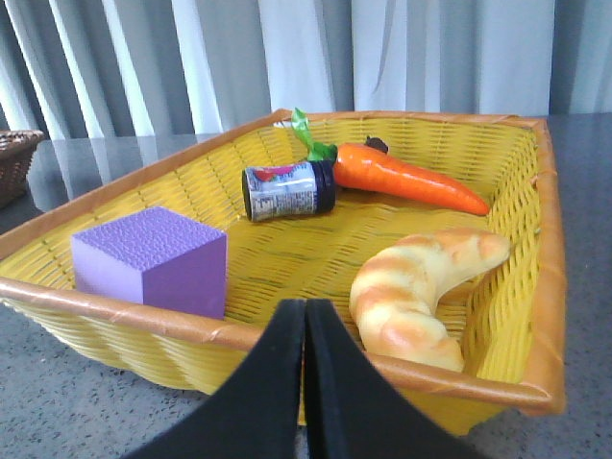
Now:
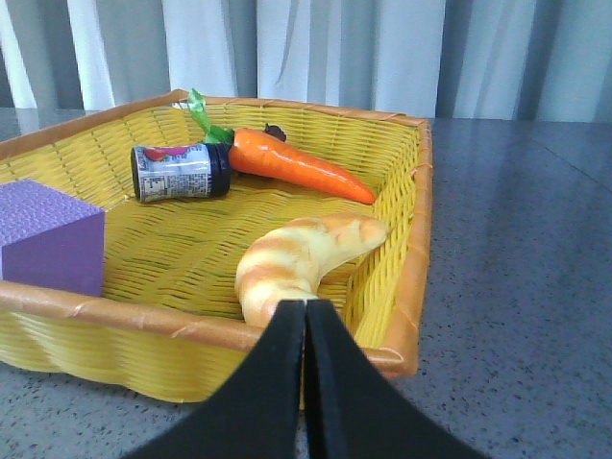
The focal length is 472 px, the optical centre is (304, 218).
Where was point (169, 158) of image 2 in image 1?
[277, 178]
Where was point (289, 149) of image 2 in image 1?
[393, 161]
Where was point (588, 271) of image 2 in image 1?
out of view
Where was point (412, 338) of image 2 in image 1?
[558, 373]
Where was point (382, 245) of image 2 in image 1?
[505, 262]
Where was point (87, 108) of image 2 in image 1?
[198, 132]
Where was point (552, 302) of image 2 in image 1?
out of view
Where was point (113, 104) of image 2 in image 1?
[221, 126]
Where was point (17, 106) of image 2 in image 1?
[138, 134]
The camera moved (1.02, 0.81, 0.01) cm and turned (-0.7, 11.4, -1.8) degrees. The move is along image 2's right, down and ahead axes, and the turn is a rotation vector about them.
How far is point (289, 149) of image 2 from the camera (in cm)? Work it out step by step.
Match in image 1: (393, 161)
Lens distortion: small
Corrected for the turn = (393, 161) rotated by (0.7, -11.4, 1.8) degrees = (300, 157)
Parallax in x = 300 - 289 = 11 px
Pixels from centre = 300 - 304 = -4 px
Depth = (focal length * move right - pixels from centre * move ahead) / parallax = (472 * 1.02 - (-4) * 0.01) / 11 = (481.44 - (-0.04)) / 11 = 481.48 / 11 = 43.8 cm
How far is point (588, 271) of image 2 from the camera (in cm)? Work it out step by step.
Match in image 1: out of view, so can't triangulate
Estimated depth ~ 35.1 cm
